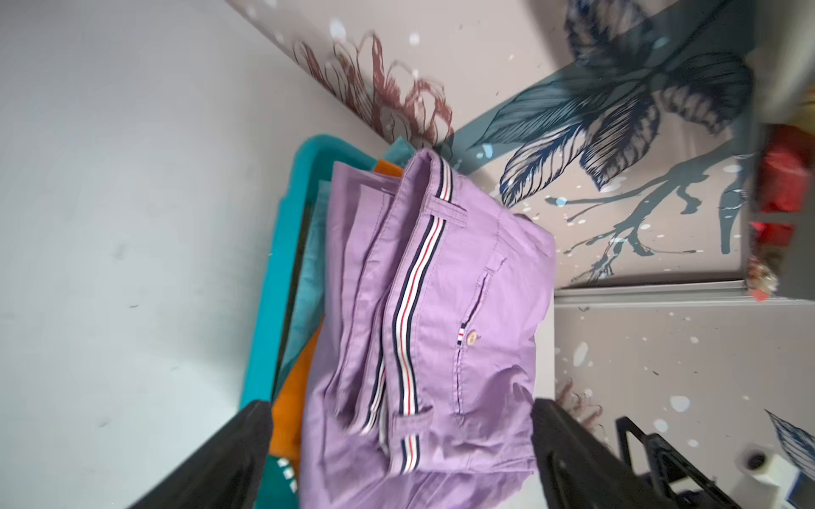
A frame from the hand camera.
Do I correct left or right to get aligned with the cloth at (439, 269)?
right
How much more forward travel do the fingers need to be level with the cloth at (439, 269)? A rough figure will do. Don't use digits.
thirteen centimetres
